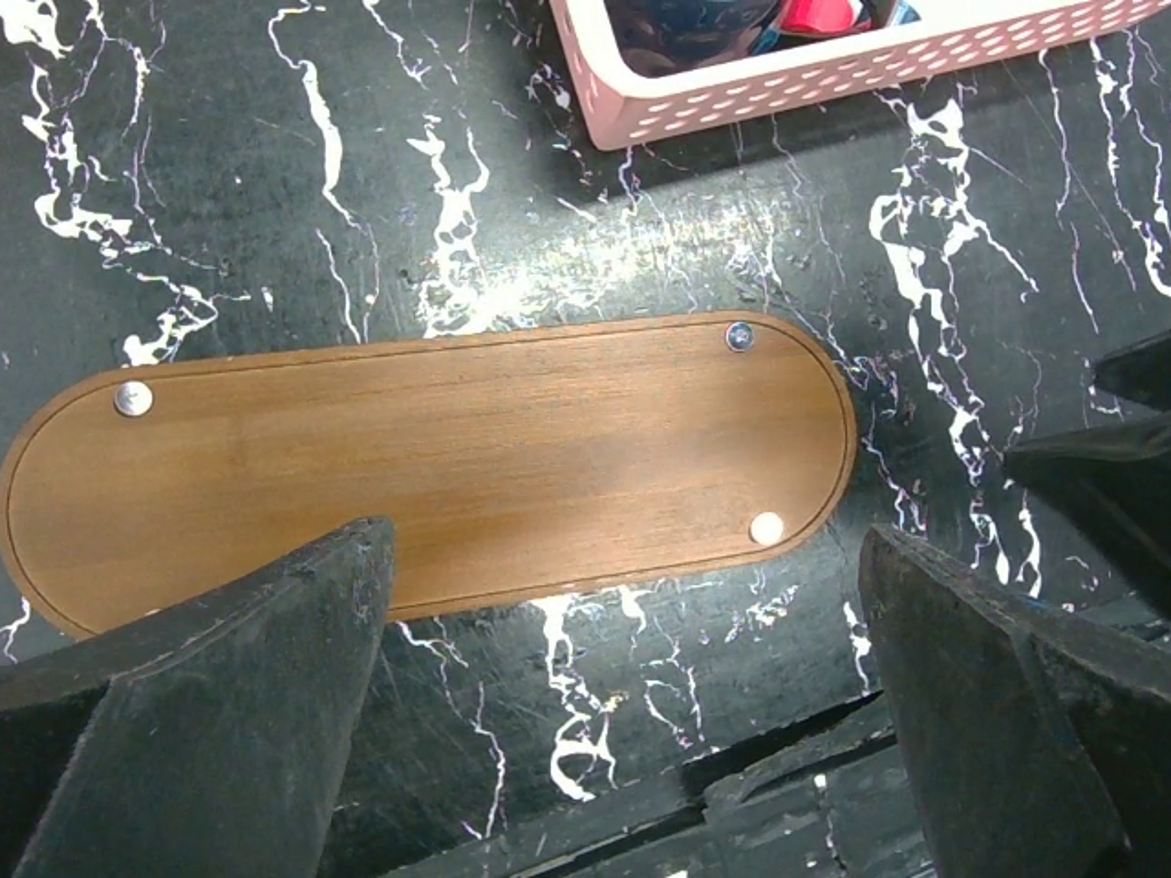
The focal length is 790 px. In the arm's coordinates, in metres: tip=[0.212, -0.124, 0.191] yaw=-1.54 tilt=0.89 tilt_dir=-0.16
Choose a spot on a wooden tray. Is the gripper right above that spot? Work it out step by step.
Wooden tray: pixel (571, 456)
Going straight down, the gripper lands at: (538, 490)
Gap right in the picture: about 0.012 m
Gap up in the picture: about 0.013 m
Picture right, in the arm's axes = (cos(yaw), sin(yaw)) = (cos(-1.54), sin(-1.54)) = (0.031, -1.000)
Picture up, in the arm's axes = (-sin(yaw), cos(yaw)) = (1.000, 0.031)
Move = gap right * picture right + gap up * picture up = 0.012 * (0.031, -1.000) + 0.013 * (1.000, 0.031) = (0.013, -0.012) m
Target = tip + move = (0.212, -0.124) + (0.013, -0.012) = (0.225, -0.136) m
Distance to move = sqrt(0.013^2 + (-0.012)^2) = 0.018 m
Lined up (within 0.02 m)? 0.018 < 0.02, so yes
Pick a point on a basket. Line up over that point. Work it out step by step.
Basket: pixel (641, 108)
Going straight down, the gripper lands at: (538, 490)
Gap right in the picture: about 0.030 m
Gap up in the picture: about 0.129 m
Picture right, in the arm's axes = (cos(yaw), sin(yaw)) = (cos(-1.54), sin(-1.54)) = (0.031, -1.000)
Picture up, in the arm's axes = (-sin(yaw), cos(yaw)) = (1.000, 0.031)
Move = gap right * picture right + gap up * picture up = 0.030 * (0.031, -1.000) + 0.129 * (1.000, 0.031) = (0.130, -0.026) m
Target = tip + move = (0.212, -0.124) + (0.130, -0.026) = (0.342, -0.150) m
Distance to move = sqrt(0.130^2 + (-0.026)^2) = 0.133 m
Lined up to begin with (within 0.02 m)? 0.133 >= 0.02, so no
